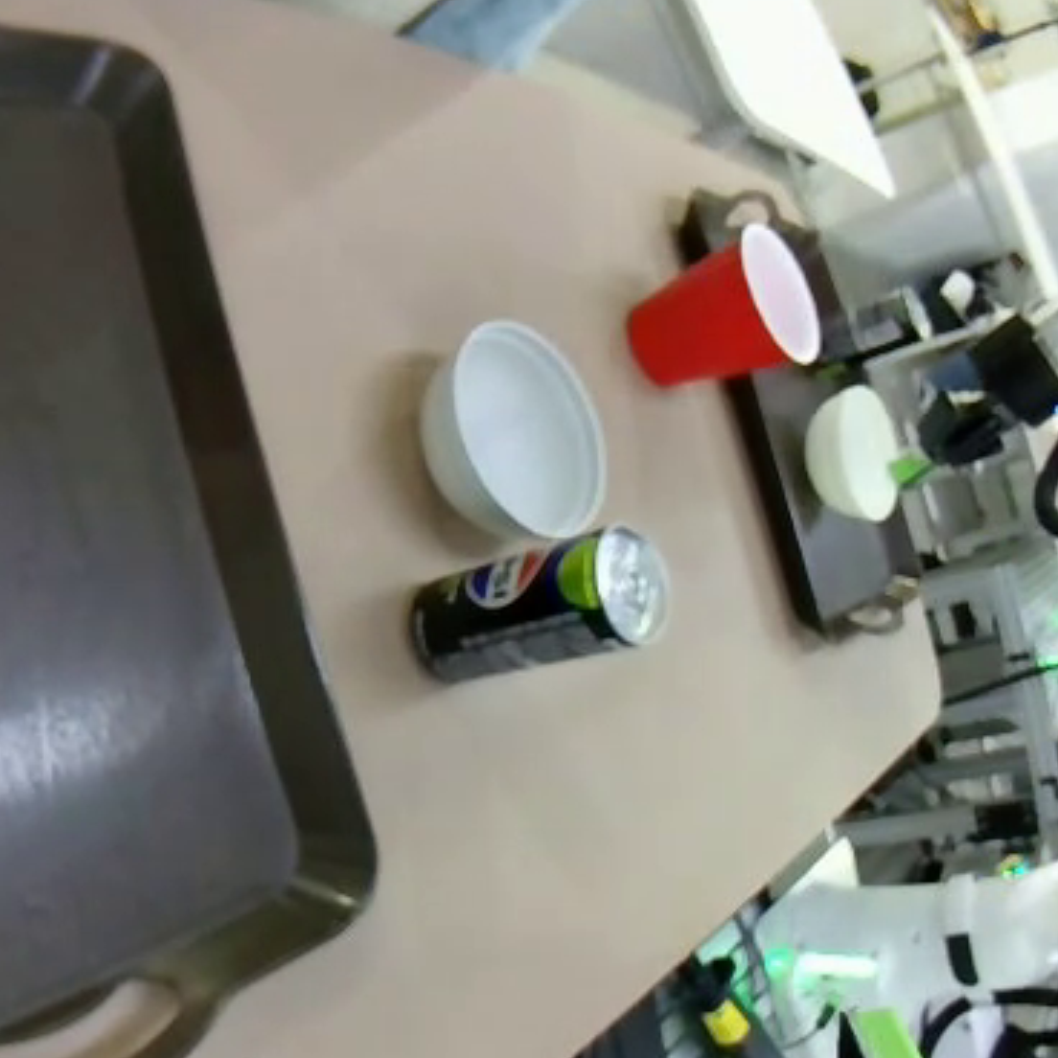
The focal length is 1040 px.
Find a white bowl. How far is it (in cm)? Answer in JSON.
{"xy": [513, 444], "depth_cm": 57.0}
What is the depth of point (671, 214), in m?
0.867
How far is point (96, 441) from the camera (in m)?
0.397
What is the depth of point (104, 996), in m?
0.357
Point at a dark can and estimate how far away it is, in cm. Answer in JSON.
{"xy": [585, 599], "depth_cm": 44.0}
